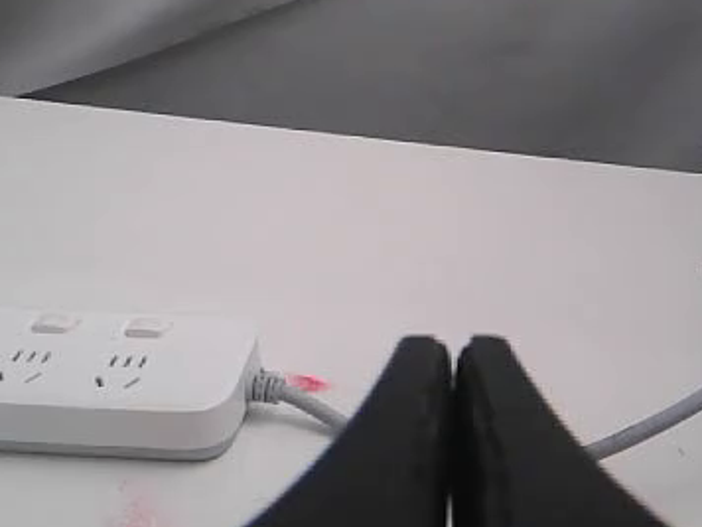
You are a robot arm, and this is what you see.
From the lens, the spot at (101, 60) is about 102.5 cm away.
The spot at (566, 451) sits 8.8 cm from the camera.
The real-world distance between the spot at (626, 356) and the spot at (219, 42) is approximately 63.2 cm.
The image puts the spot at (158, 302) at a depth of 52.7 cm.
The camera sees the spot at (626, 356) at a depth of 47.8 cm.
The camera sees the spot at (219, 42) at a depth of 98.4 cm.
